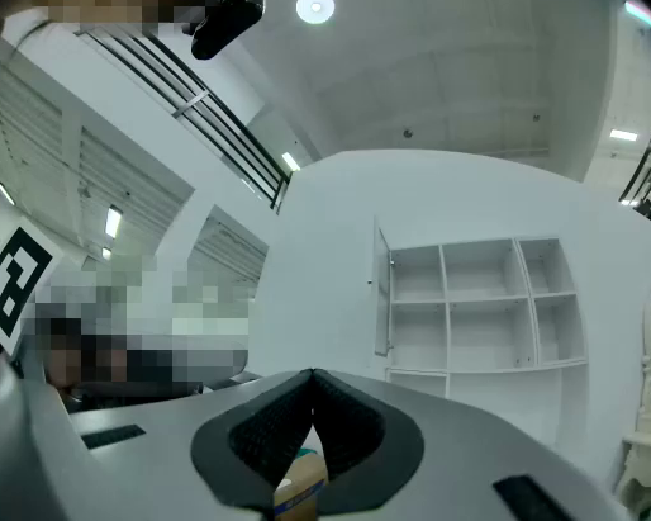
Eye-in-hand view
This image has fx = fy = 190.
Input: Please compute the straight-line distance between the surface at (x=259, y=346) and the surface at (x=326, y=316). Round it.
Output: They're about 68 centimetres apart.
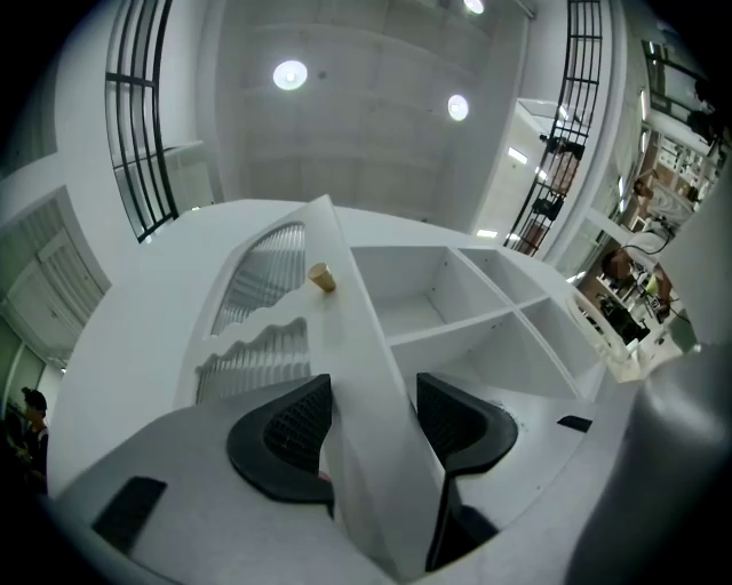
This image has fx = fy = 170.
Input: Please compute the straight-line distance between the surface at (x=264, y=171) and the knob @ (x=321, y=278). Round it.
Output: They're about 438 centimetres apart.
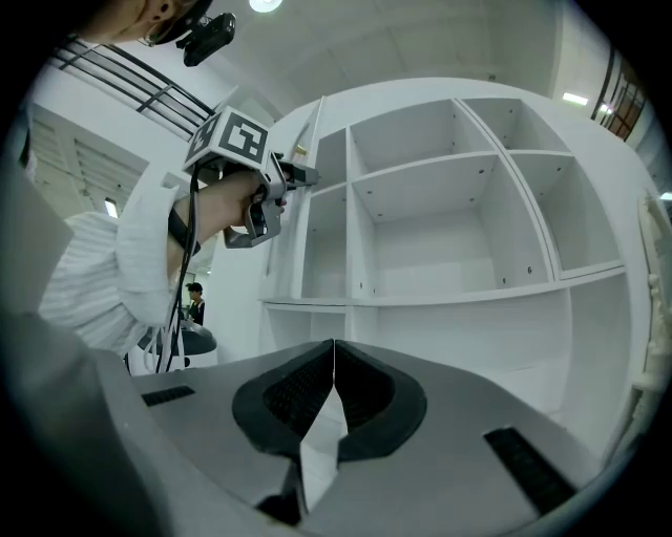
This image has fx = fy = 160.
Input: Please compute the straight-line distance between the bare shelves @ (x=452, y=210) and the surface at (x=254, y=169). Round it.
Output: They're about 58 centimetres apart.
